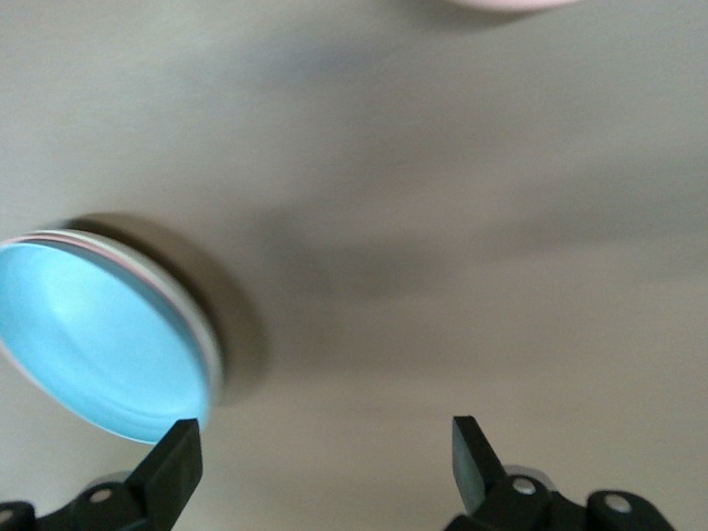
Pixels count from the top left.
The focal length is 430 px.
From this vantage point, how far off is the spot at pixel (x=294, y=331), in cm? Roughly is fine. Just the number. 32
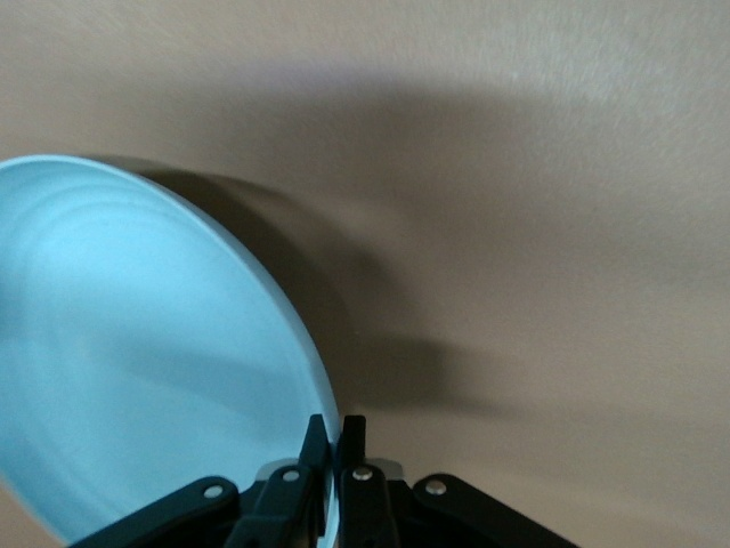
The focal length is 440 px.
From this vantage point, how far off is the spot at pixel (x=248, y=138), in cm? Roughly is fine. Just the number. 16
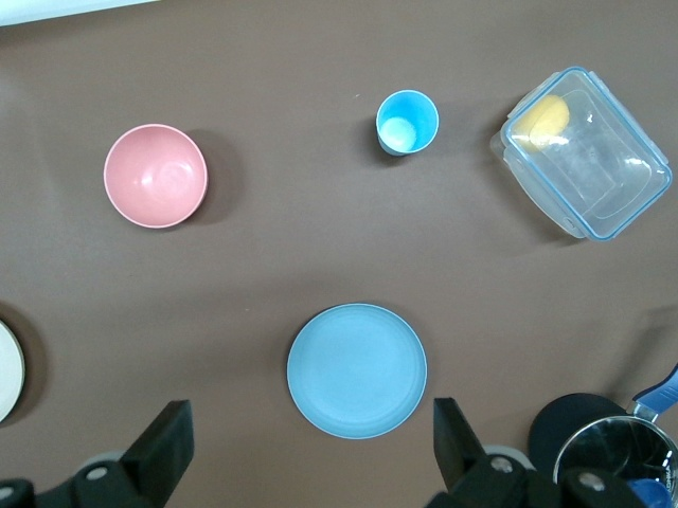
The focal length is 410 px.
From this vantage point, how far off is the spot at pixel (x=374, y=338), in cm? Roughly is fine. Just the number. 60
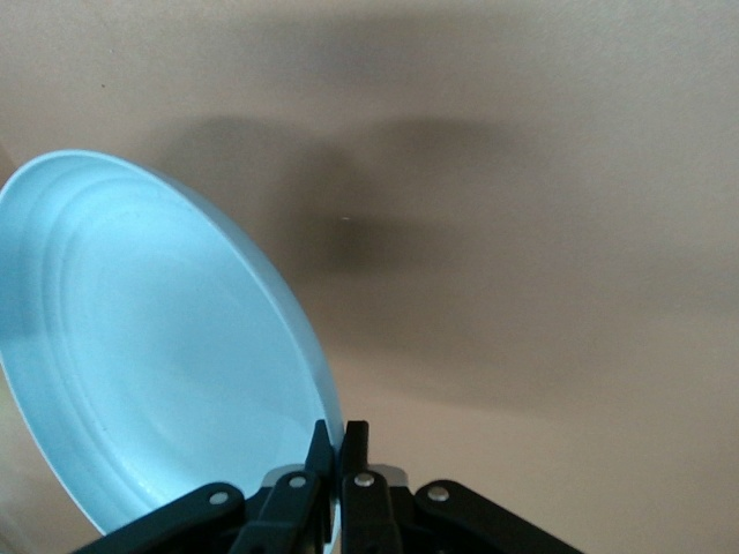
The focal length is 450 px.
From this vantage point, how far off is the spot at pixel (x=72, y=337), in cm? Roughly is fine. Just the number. 20
